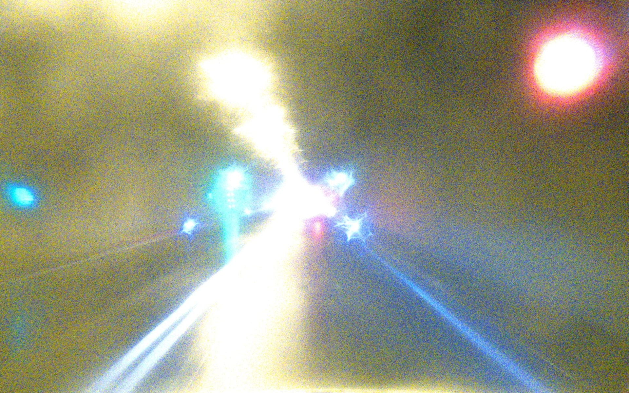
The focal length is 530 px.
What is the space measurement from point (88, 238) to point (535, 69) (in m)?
13.7

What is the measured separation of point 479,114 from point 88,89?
1083 cm

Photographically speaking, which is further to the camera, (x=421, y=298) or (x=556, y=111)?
(x=421, y=298)

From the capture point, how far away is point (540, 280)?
25.3 feet

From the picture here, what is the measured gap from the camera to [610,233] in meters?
6.27

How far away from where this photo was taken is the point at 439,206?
14471 mm

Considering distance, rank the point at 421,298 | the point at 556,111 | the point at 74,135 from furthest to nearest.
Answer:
1. the point at 74,135
2. the point at 421,298
3. the point at 556,111

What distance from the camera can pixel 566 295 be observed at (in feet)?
23.2

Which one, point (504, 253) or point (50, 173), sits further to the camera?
point (50, 173)

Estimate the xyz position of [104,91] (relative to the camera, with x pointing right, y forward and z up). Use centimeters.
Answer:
(-653, 1609, 295)

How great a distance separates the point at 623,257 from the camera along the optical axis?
19.7ft

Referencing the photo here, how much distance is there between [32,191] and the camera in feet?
42.7

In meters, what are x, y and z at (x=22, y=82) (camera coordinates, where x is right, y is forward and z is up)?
(-6.62, 11.77, 2.34)

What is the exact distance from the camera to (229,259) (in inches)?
431

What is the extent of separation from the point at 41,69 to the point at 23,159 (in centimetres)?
210

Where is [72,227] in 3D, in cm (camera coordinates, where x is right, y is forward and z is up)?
(-705, 1510, -92)

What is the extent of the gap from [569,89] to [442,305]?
3321 mm

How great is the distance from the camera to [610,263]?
20.4ft

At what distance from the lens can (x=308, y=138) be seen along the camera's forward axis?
33.2 meters

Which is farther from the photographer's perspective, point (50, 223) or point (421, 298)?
point (50, 223)

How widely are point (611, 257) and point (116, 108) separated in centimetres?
1583

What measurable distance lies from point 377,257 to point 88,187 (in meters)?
9.19

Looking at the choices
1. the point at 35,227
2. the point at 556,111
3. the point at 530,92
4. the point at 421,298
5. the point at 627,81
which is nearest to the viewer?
the point at 627,81
